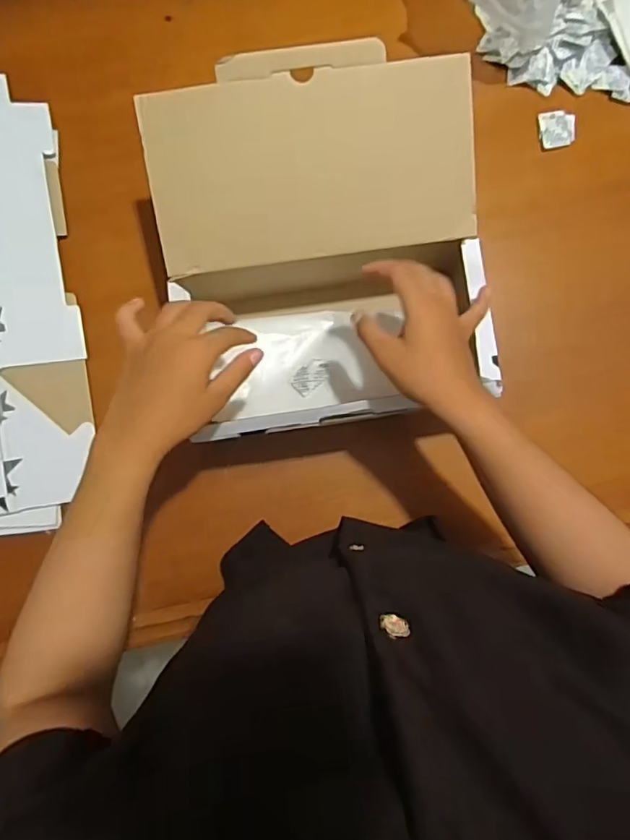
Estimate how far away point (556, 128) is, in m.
0.606
